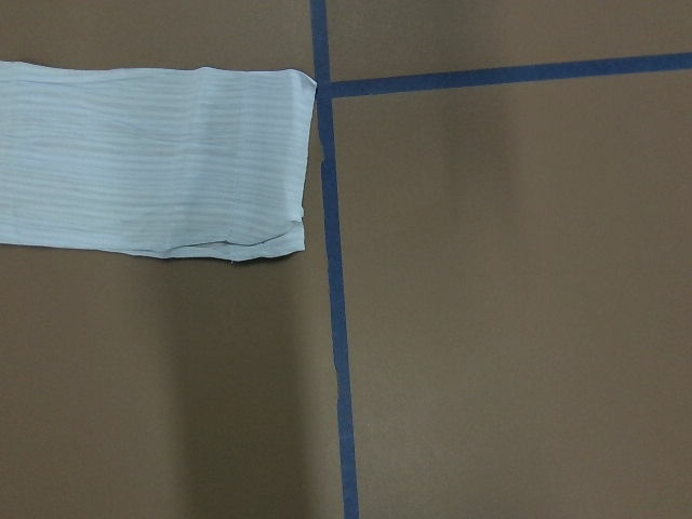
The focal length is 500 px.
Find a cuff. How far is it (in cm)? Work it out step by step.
Location: (261, 162)
Opposite edges: (151, 257), (158, 69)
Apparent size = sqrt((158 - 151)**2 + (257 - 69)**2) = 188 px
True size ~ 12.4 cm
Distance = focal length * true size / apparent size = 500 * 12.4 / 188 = 33.0 cm
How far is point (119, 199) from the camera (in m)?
0.335
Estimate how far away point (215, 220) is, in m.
0.327
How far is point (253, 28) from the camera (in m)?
0.324
